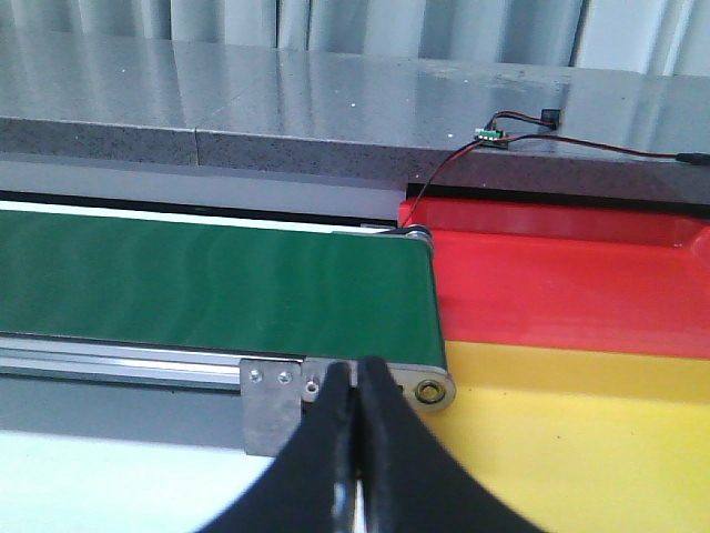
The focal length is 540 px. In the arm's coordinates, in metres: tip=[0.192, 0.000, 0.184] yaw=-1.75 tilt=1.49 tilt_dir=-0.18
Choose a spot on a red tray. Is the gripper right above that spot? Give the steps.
Red tray: at (553, 277)
Spot straight below the gripper: below the image
Offset right in the image ≈ 0.187 m
Offset up in the image ≈ 0.362 m
Image right, in the arm's axes = (cos(yaw), sin(yaw)) = (cos(-1.75), sin(-1.75)) = (-0.178, -0.984)
Image up, in the arm's axes = (-sin(yaw), cos(yaw)) = (0.984, -0.178)
Move = offset right × image right + offset up × image up = 0.187 × (-0.178, -0.984) + 0.362 × (0.984, -0.178) = (0.323, -0.248) m
New position = tip + move = (0.192, 0.000) + (0.323, -0.248) = (0.515, -0.248) m
Length of the move = √(0.323² + (-0.248)²) = 0.407 m
Lined up (within 0.02 m)? 0.407 ≥ 0.02, so no
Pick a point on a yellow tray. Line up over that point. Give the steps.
Yellow tray: at (590, 441)
Spot straight below the gripper: below the image
Offset right in the image ≈ 0.145 m
Offset up in the image ≈ 0.163 m
Image right, in the arm's axes = (cos(yaw), sin(yaw)) = (cos(-1.75), sin(-1.75)) = (-0.178, -0.984)
Image up, in the arm's axes = (-sin(yaw), cos(yaw)) = (0.984, -0.178)
Move = offset right × image right + offset up × image up = 0.145 × (-0.178, -0.984) + 0.163 × (0.984, -0.178) = (0.135, -0.172) m
New position = tip + move = (0.192, 0.000) + (0.135, -0.172) = (0.327, -0.172) m
Length of the move = √(0.135² + (-0.172)²) = 0.219 m
Already lined up (within 0.02 m)? 0.219 ≥ 0.02, so no
